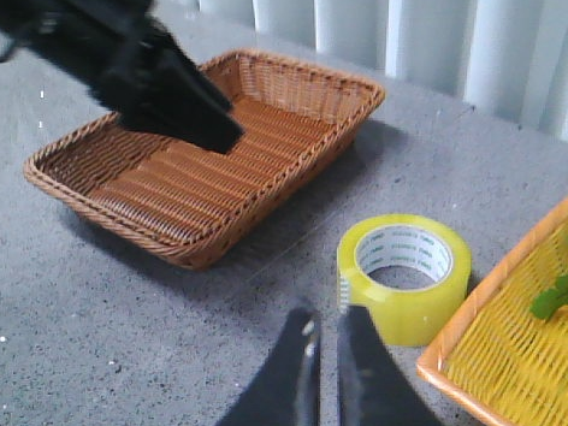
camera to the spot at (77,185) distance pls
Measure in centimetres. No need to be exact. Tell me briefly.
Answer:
I'd say 63 centimeters.
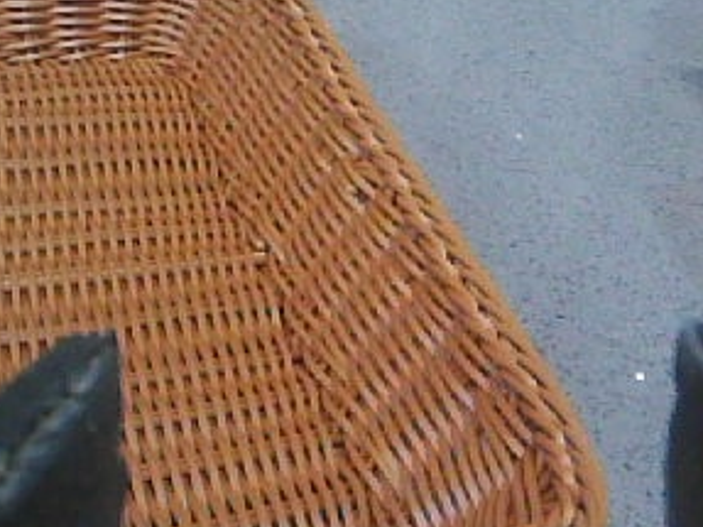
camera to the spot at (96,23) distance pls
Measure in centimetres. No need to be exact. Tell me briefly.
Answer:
I'd say 48 centimeters.
